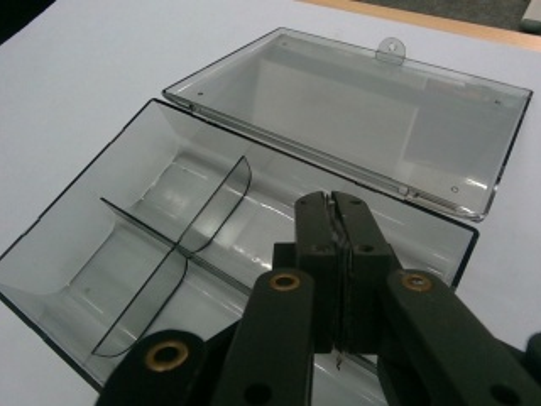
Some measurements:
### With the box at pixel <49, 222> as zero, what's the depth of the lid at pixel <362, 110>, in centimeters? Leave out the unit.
3.7

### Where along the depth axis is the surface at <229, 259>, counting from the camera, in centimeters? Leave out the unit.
19.7

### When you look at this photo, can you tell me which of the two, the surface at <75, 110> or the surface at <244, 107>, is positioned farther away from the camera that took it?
surface at <75, 110>

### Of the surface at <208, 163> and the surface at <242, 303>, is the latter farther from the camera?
no

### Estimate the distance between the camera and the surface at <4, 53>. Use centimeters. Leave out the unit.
36.8

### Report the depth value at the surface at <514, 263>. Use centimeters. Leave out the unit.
16.6

